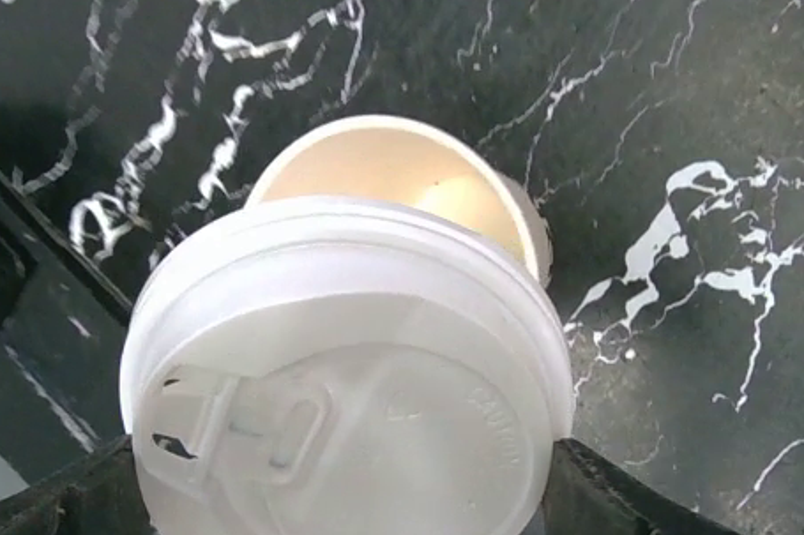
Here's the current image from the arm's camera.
Q: Can you tell me the distance from the gripper's fingers to the white lid? Give it in metres. Answer in JSON.
A: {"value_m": 0.023}
Q: How far is the white paper cup laterally from where the fingertips are? Give it in metres. Answer in JSON. Count right as positive.
A: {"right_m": 0.009}
Q: From where this photo was taken, how far away is the white paper cup? Give it in metres. Answer in JSON.
A: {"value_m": 0.205}
